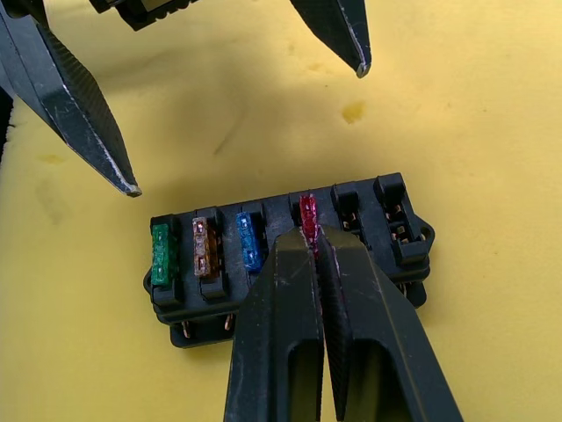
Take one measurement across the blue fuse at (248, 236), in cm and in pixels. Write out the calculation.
Actual size ≈ 2.0 cm
Endpoints: (243, 212), (255, 270)
Size in the image = √((255 - 243)² + (270 - 212)²) = 59 px
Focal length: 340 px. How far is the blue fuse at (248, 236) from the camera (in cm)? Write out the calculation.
Distance from the camera = focal length × actual size / size in the image = 340 × 2.0 / 59 = 11.5 cm
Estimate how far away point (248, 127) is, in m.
0.172
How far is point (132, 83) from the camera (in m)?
0.192
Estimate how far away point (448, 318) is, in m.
0.124
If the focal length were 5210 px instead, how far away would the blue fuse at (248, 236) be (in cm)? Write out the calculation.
Distance from the camera = focal length × actual size / size in the image = 5210 × 2.0 / 59 = 176.6 cm
